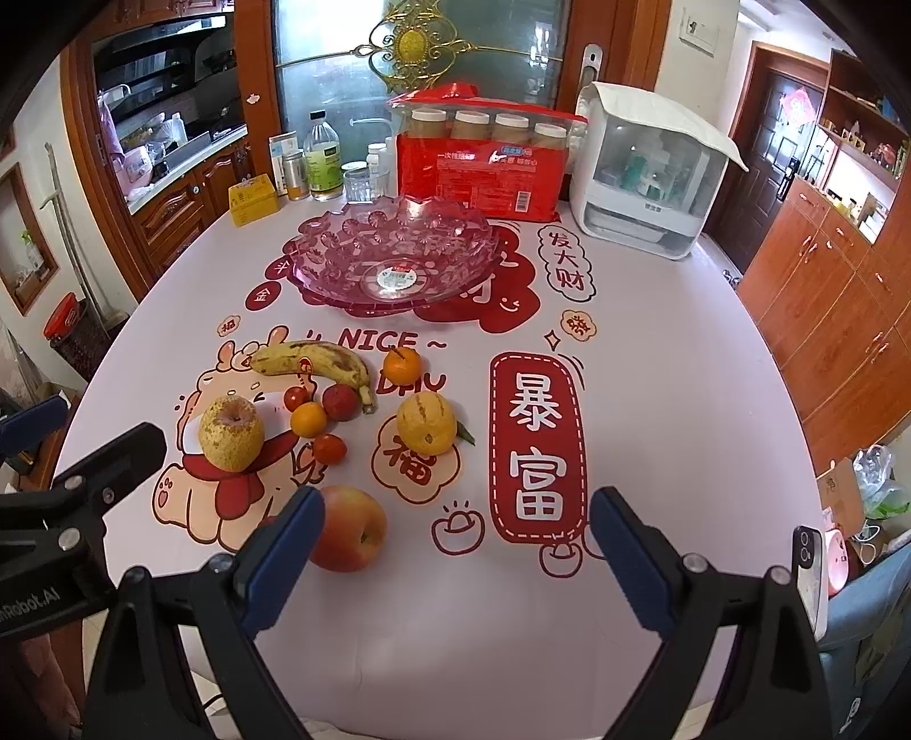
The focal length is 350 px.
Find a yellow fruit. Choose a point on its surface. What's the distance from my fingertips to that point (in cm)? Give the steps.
Where the fingertips would meet: at (459, 487), depth ≈ 12.9 cm
Yellow fruit: at (425, 417), depth ≈ 27.2 cm
Forward = object depth - fingertip depth = 27.2 - 12.9 = 14.3 cm
Right of the fingertips ≈ -2.6 cm
Down from the fingertips ≈ -1.6 cm
Total distance = √(forward² + right² + down²) = √(14.3² + (-2.6)² + (-1.6)²) = 14.6 cm
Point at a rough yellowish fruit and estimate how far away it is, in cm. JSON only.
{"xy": [232, 432], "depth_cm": 24.9}
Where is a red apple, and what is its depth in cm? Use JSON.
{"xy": [349, 543], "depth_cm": 21.1}
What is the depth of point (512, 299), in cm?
43.4
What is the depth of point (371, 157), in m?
0.555
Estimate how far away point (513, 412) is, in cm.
33.7
